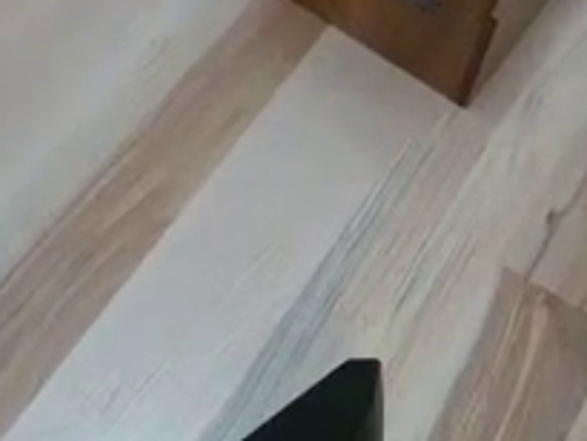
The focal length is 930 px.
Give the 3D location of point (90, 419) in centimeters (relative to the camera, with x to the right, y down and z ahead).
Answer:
(-5.4, 5.4, 26.1)

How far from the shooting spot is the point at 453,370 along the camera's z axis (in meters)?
0.267

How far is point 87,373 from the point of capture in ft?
0.871

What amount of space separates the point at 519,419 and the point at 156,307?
10.9 cm

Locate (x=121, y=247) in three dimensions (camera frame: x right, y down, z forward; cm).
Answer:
(-4.9, 0.8, 28.1)

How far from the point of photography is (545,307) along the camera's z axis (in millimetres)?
274

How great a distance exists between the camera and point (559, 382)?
0.265 metres

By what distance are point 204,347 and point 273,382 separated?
0.022 m

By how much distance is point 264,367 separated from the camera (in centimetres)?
26.6

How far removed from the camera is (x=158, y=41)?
310 millimetres

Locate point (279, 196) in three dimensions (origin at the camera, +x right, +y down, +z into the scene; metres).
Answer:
(-0.003, -0.007, 0.288)

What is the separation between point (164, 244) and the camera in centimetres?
28.1

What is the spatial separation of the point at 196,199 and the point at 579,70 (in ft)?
0.447

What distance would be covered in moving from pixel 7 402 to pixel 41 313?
1.02 inches

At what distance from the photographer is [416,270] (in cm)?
27.9

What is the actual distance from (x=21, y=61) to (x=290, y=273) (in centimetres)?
10.9

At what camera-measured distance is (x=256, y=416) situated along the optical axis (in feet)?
0.857

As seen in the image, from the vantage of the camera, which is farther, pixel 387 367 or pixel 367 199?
pixel 367 199

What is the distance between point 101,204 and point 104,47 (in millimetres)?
56
